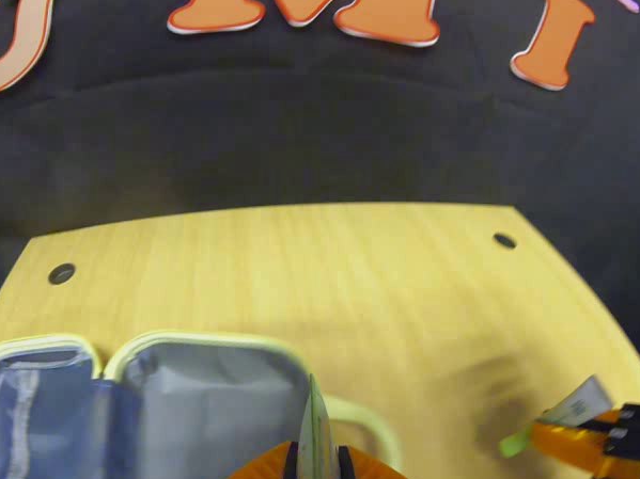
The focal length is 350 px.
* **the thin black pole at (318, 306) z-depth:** Not visible.
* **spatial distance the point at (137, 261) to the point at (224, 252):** 156 mm.
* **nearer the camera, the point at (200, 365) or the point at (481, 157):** The point at (200, 365).
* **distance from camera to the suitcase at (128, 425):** 261 mm.
